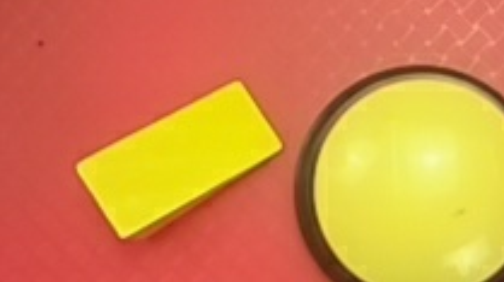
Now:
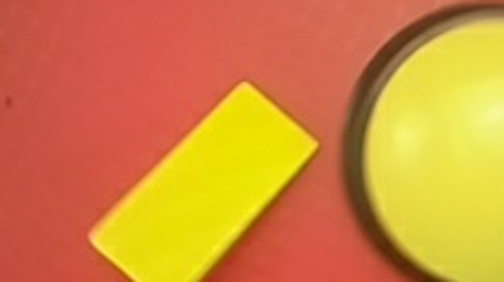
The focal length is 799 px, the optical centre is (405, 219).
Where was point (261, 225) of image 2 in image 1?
[217, 200]
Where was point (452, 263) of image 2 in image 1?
[362, 265]
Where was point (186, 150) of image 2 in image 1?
[174, 121]
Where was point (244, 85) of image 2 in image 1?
[237, 83]
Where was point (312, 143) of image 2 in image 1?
[278, 143]
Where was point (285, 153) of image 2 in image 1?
[254, 145]
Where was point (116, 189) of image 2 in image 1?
[107, 138]
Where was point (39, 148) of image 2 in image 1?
[53, 88]
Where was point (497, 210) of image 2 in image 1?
[408, 230]
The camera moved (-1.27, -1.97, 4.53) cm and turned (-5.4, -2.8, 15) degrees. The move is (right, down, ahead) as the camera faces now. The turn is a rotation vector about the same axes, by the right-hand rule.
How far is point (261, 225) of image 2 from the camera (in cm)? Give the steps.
Match in image 1: (217, 200)
Lens distortion: small
Corrected for the turn = (217, 200) rotated by (5.4, 2.8, -15) degrees = (248, 170)
Parallax in y = 170 - 225 = -55 px
Pixels from centre = 170 - 219 = -49 px
Depth = (focal length * move down - pixels from centre * move ahead) / parallax = (799 * (-1.97) - (-49) * 4.53) / (-55) = (-1574.03 - (-221.97)) / (-55) = -1352.06 / (-55) = 24.6 cm
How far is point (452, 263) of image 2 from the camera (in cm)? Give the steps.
Match in image 1: (362, 265)
Lens distortion: small
Corrected for the turn = (362, 265) rotated by (5.4, 2.8, -15) degrees = (404, 195)
Parallax in y = 195 - 263 = -68 px
Pixels from centre = 195 - 219 = -24 px
Depth = (focal length * move down - pixels from centre * move ahead) / parallax = (799 * (-1.97) - (-24) * 4.53) / (-68) = (-1574.03 - (-108.72)) / (-68) = -1465.31 / (-68) = 21.5 cm
